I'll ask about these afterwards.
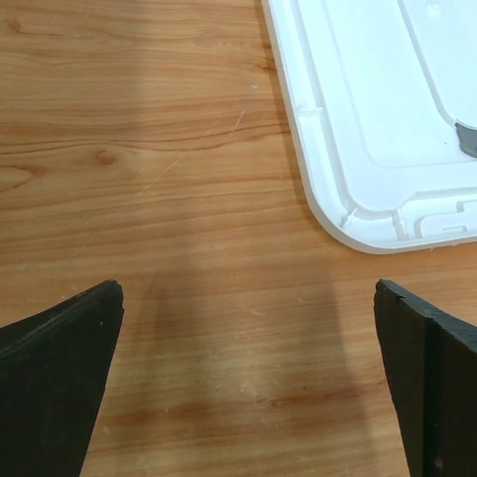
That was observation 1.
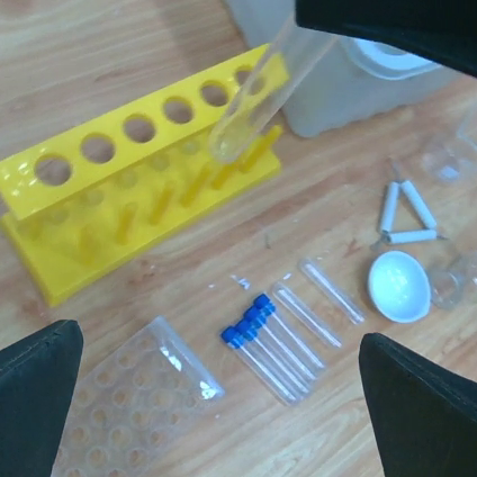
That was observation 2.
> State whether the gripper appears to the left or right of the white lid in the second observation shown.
left
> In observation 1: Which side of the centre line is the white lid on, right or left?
right
